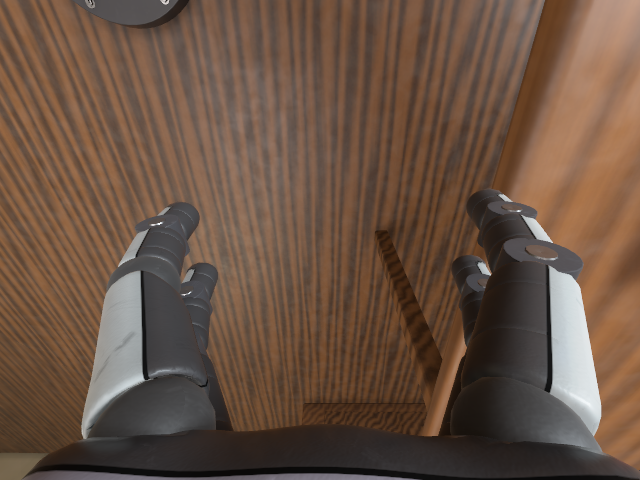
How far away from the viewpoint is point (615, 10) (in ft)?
0.494

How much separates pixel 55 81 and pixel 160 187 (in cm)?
43.9

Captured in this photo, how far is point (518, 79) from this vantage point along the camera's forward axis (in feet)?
2.681

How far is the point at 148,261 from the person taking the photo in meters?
0.078

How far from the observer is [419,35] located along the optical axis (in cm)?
77.0

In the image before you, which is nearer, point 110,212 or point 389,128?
point 389,128

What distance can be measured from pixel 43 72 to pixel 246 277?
3.313ft

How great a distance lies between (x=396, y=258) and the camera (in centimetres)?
90.4

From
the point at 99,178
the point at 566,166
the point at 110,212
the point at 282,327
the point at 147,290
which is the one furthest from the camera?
the point at 282,327

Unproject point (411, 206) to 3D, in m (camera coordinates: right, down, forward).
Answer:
(0.373, -0.137, 1.042)

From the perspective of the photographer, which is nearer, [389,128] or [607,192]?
[607,192]

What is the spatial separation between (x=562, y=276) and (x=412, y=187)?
39.83 inches

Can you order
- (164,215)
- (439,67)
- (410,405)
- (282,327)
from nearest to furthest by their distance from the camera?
(164,215) < (439,67) < (282,327) < (410,405)

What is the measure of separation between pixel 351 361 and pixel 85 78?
1.747 m

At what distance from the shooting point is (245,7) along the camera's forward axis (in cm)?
75.0

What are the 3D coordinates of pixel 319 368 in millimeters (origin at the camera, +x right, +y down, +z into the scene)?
(-3, 799, 1590)

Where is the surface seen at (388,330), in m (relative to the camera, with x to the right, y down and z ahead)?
(0.376, 0.497, 1.403)

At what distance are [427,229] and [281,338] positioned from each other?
0.985 metres

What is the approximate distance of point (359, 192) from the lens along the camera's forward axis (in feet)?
3.343

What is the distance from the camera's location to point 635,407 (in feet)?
1.147

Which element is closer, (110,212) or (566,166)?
(566,166)

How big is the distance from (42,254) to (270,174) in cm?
119.8

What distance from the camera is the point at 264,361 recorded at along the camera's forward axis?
5.157 ft
